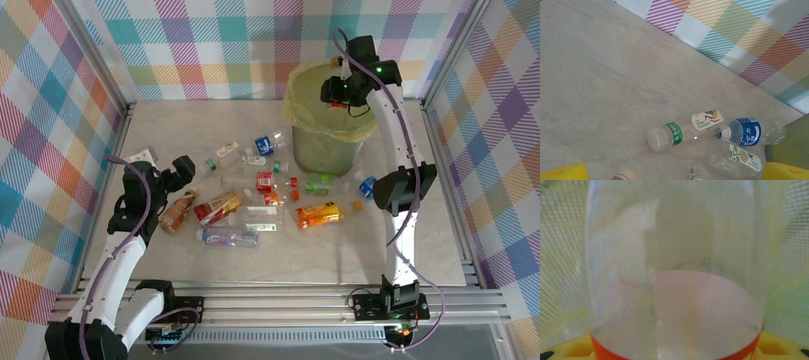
What lateral offset do the fingertips have to make up to be aligned with the green-labelled bottle near x=684, y=130? -> right: 20 mm
Looking at the image, is the blue-labelled bottle near x=747, y=132 situated on the gripper's left or right? -> right
In the direction the gripper is pointing, how far off is the blue-labelled bottle near x=747, y=132? -> 240 mm
Given the gripper's current pointing direction, how far ahead of the fingertips is the green-labelled bottle near x=684, y=130? -> 186 mm
